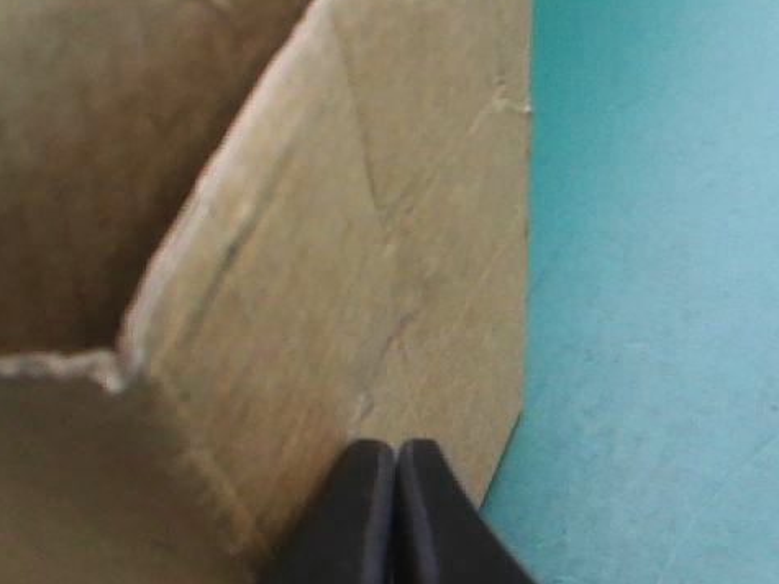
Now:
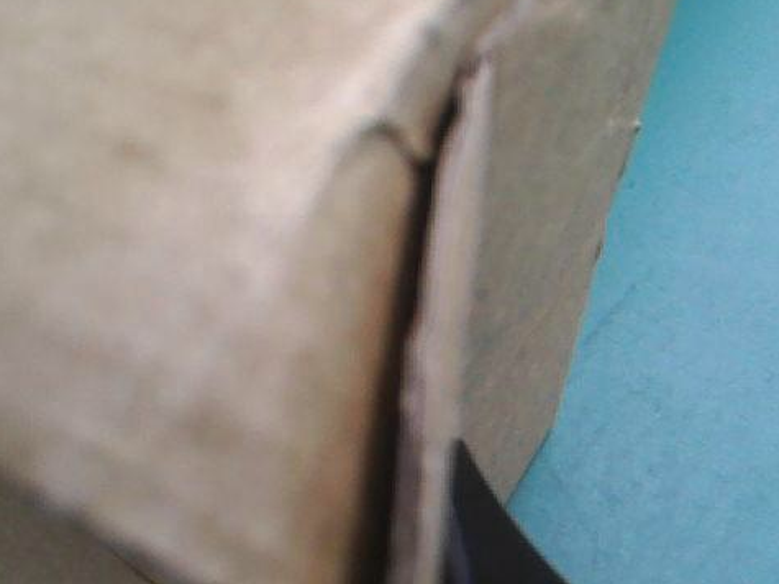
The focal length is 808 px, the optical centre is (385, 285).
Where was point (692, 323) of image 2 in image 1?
[615, 277]
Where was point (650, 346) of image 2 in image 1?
[579, 304]
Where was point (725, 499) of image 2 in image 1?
[658, 429]
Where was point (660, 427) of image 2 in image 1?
[594, 374]
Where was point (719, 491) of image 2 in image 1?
[651, 423]
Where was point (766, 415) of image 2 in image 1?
[688, 349]
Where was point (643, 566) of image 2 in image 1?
[591, 499]
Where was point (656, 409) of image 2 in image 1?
[590, 359]
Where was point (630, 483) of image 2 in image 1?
[573, 428]
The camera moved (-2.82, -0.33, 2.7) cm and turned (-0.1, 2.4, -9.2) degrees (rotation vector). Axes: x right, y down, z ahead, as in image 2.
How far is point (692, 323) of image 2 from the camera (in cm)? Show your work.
Match in image 1: (615, 277)
Lens distortion: small
Corrected for the turn = (615, 277) rotated by (0.1, -2.4, 9.2) degrees = (577, 309)
Parallax in x = 577 - 692 = -115 px
Pixels from centre = 577 - 385 = 192 px
Depth = (focal length × move right - pixels from centre × move ahead) / parallax = (808 × (-2.82) - 192 × 2.7) / (-115) = (-2278.56 - 518.4) / (-115) = -2796.96 / (-115) = 24.3 cm
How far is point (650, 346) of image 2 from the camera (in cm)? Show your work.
Match in image 1: (579, 304)
Lens distortion: small
Corrected for the turn = (579, 304) rotated by (0.1, -2.4, 9.2) degrees = (538, 330)
Parallax in x = 538 - 650 = -112 px
Pixels from centre = 538 - 385 = 153 px
Depth = (focal length × move right - pixels from centre × move ahead) / parallax = (808 × (-2.82) - 153 × 2.7) / (-112) = (-2278.56 - 413.1) / (-112) = -2691.66 / (-112) = 24.0 cm
